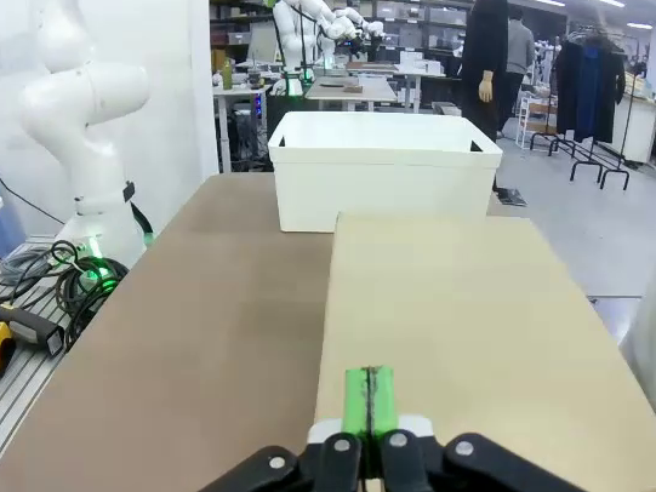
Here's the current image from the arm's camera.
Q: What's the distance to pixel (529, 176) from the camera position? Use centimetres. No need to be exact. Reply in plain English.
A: Its depth is about 374 cm.
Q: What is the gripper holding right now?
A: Nothing that can be seen
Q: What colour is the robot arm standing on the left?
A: The robot arm on the left is white.
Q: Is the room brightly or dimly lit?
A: Brightly lit
